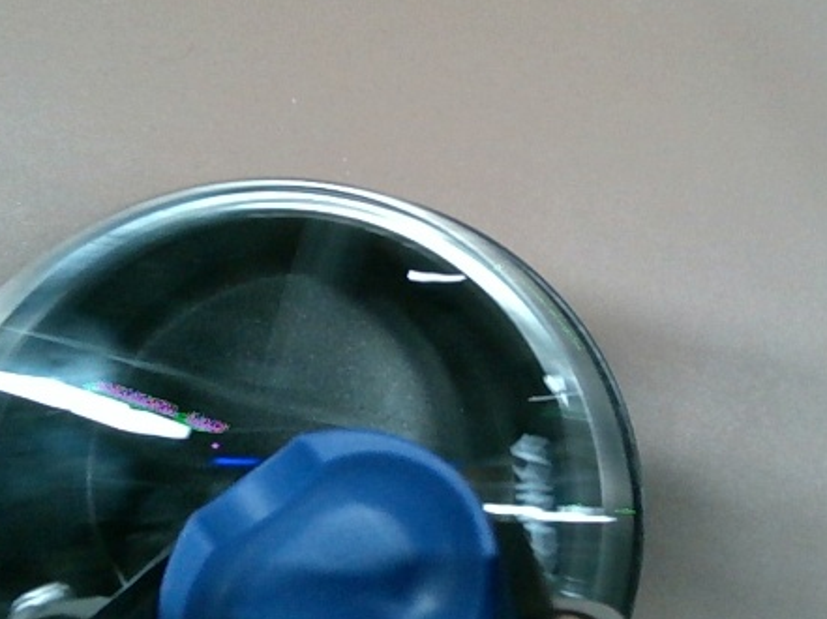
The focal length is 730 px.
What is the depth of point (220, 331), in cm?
22.7
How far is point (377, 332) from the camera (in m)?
0.236
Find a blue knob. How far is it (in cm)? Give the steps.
Pixel: (332, 573)
Edge pixels: (160, 589), (496, 589)
Span in the image = 496 - 160 = 336 px
True span ≈ 5.9 cm
Distance = focal length × true span / span in the image = 730 × 5.9 / 336 = 12.8 cm
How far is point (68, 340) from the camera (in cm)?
19.4
